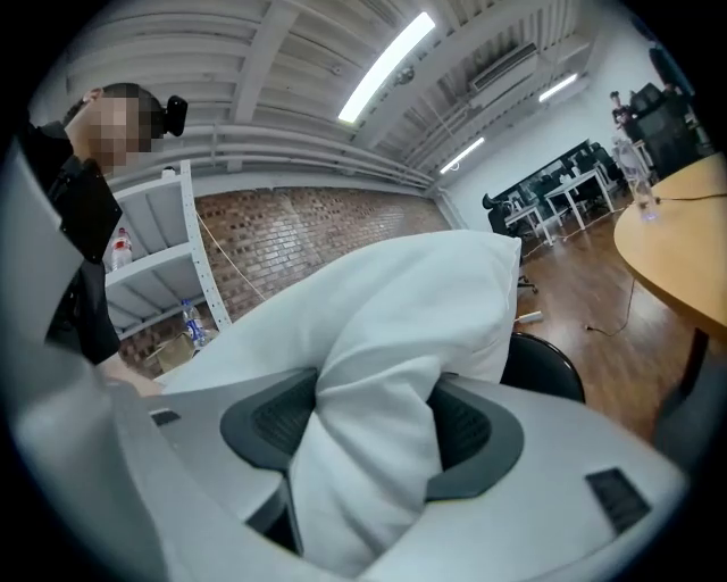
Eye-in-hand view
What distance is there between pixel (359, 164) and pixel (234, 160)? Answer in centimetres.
158.1 centimetres
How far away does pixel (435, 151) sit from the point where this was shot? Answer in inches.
112.5 inches
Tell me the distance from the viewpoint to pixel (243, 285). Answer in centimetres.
111.5 centimetres
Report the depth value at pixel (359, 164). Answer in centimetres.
211.7 centimetres
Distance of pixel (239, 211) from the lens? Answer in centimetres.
125.1 centimetres
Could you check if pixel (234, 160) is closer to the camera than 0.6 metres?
no
